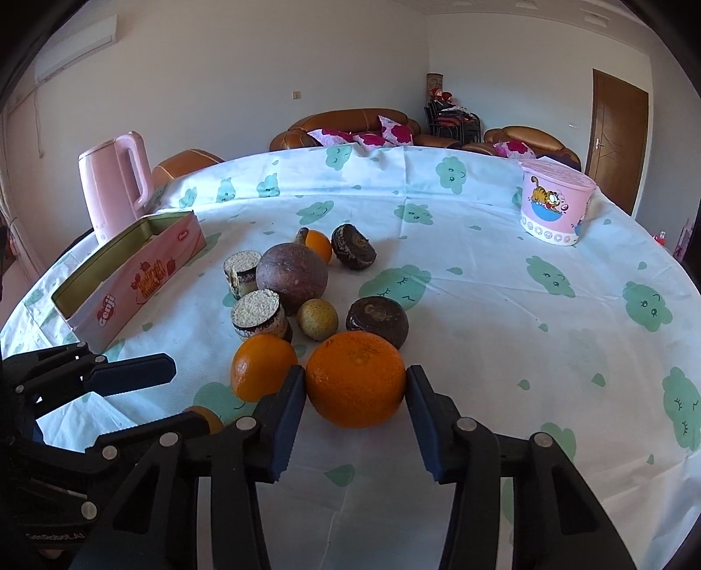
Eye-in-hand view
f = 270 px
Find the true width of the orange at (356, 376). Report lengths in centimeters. about 4.3 cm
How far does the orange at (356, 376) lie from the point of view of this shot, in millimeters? about 105 mm
